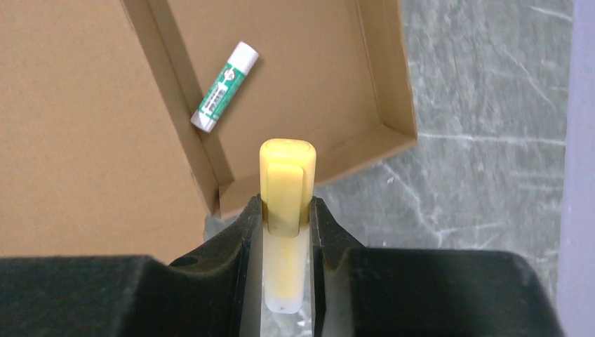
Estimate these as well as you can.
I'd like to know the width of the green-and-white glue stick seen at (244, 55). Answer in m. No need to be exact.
~0.02 metres.
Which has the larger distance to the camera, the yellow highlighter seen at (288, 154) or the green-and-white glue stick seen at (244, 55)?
The green-and-white glue stick.
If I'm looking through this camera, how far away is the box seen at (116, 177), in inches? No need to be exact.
~9 inches.
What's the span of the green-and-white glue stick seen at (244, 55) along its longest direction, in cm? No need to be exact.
~8 centimetres.
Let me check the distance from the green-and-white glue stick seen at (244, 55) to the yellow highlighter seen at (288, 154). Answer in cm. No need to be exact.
~16 centimetres.
